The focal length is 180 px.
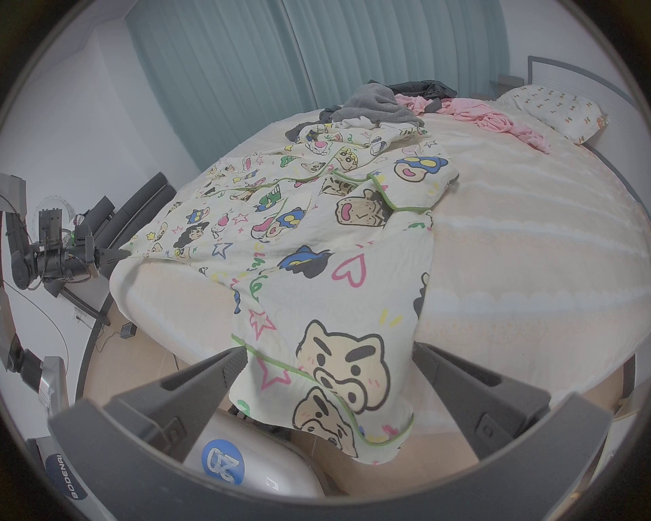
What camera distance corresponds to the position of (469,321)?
90 mm

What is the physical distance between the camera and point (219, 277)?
0.524ft

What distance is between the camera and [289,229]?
17.7cm

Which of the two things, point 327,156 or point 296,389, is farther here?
point 327,156

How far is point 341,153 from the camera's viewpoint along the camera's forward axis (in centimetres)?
24.1

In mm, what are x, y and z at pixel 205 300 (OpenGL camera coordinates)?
(-121, -40, -155)

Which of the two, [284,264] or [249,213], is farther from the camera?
[249,213]

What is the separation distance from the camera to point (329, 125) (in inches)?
12.86

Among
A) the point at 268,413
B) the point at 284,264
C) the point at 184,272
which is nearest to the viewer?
the point at 268,413

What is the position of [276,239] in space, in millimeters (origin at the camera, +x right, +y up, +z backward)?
(-46, 20, -166)

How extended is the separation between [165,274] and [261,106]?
5.814 feet

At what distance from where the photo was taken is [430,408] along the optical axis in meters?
0.074

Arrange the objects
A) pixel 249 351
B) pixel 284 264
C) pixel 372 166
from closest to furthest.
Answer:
pixel 249 351 < pixel 284 264 < pixel 372 166

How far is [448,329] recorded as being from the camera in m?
0.092

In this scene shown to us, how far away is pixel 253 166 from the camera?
38.0 cm

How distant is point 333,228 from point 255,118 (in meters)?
1.877

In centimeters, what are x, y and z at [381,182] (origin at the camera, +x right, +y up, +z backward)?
(4.9, 6.7, -14.1)

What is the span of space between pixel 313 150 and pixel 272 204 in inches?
6.82

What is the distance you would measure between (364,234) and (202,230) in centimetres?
24.7

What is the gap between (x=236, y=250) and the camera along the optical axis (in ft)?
0.575

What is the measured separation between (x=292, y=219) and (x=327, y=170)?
10.3 cm

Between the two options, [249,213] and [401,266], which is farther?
[249,213]

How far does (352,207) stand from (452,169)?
0.113 meters
